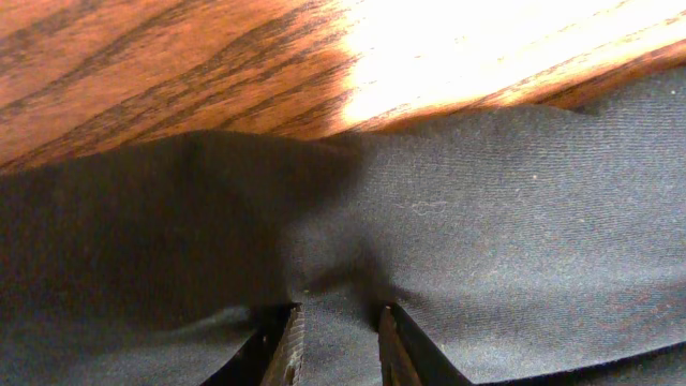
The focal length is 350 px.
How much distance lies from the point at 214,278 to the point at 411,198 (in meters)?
0.053

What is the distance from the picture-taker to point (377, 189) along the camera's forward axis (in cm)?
8.6

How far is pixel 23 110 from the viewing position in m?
0.074

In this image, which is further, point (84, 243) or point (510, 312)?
point (510, 312)

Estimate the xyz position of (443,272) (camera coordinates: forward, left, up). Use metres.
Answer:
(0.096, -0.027, -0.022)

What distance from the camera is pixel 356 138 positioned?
3.43 inches

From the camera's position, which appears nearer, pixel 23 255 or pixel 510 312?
pixel 23 255

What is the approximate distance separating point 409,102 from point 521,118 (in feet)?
0.093

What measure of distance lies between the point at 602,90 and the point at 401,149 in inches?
2.47

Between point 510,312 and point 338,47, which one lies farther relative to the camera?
point 510,312

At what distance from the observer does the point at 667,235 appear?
0.328 ft

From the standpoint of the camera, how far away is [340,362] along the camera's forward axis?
0.355 ft

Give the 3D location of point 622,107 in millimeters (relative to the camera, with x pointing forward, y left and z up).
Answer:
(88, -71, 22)

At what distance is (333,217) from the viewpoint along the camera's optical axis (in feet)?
0.286

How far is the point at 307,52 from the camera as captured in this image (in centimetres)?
7.9

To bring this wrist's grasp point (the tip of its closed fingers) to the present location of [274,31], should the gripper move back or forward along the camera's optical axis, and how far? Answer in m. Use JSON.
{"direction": "back", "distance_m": 0.019}

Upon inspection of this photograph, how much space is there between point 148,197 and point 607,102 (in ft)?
0.384

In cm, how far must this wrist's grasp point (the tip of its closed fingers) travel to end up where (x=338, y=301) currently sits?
0.4

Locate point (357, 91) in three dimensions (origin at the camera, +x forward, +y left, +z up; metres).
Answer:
(0.085, -0.003, 0.025)

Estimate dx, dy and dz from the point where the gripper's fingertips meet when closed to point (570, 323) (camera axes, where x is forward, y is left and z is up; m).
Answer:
(0.014, -0.073, -0.007)

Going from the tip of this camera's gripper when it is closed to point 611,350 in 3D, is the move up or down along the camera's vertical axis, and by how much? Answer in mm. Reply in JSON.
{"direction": "down", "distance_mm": 19}

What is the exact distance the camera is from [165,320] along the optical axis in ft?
0.291

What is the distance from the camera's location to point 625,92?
0.089m

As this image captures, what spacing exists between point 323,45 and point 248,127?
0.086ft

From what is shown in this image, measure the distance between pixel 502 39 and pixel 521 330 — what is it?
0.086m
